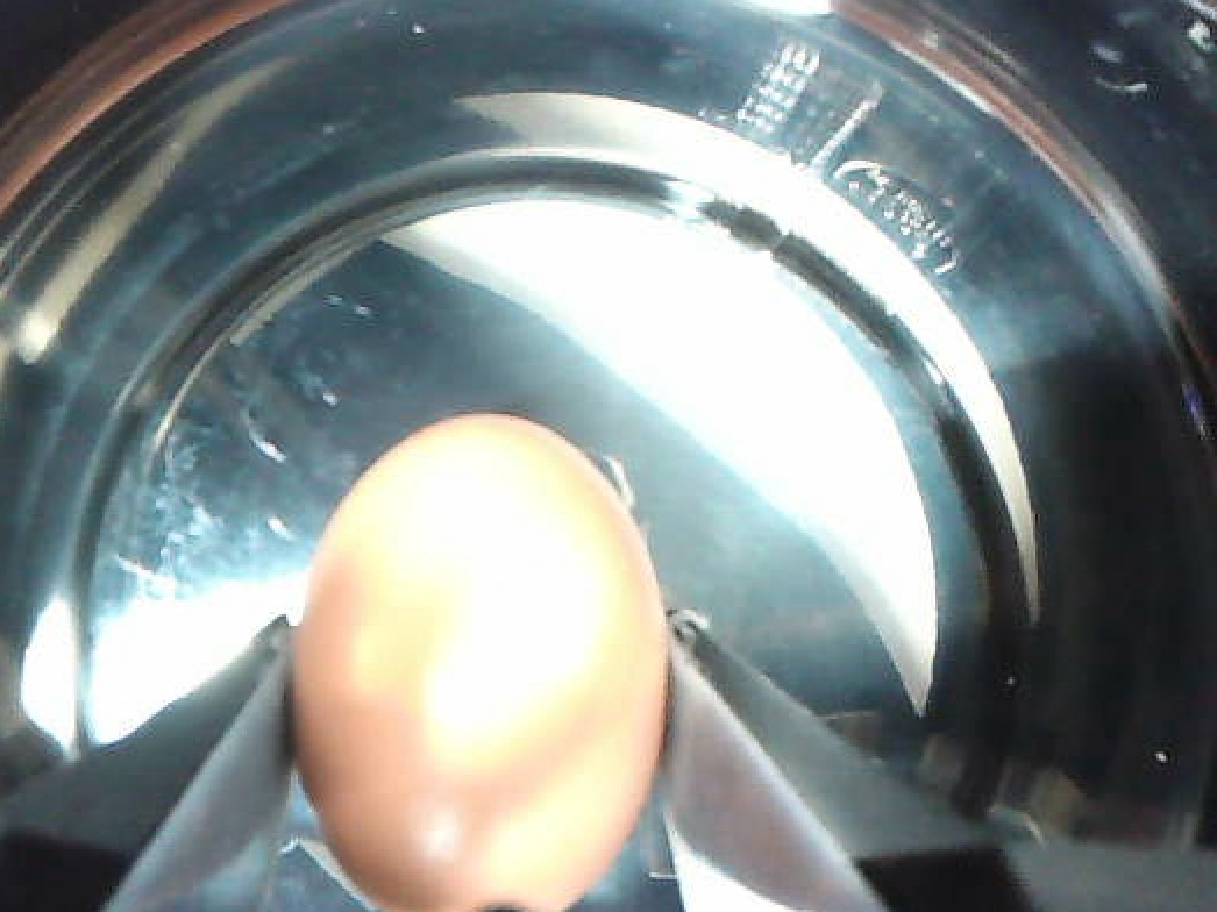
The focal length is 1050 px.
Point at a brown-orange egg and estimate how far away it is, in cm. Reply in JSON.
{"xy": [478, 661], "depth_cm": 10.1}
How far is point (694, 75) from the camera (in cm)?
14.3
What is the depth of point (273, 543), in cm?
16.6
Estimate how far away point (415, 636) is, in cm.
10.3
